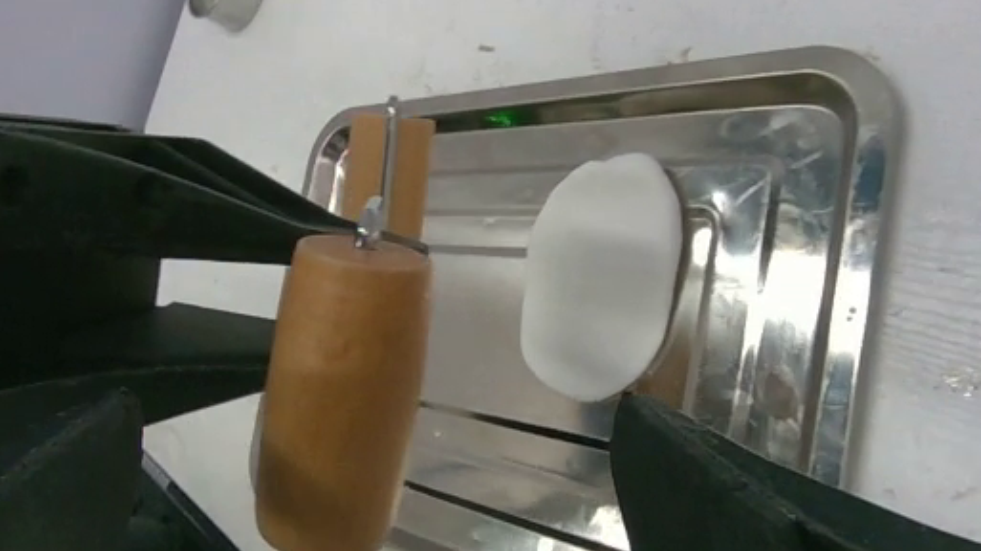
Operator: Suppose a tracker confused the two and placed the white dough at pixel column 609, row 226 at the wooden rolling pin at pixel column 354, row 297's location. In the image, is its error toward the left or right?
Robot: left
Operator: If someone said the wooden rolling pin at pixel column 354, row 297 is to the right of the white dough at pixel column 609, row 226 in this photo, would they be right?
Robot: no
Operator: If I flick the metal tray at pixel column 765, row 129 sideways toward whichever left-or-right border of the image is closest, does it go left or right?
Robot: right
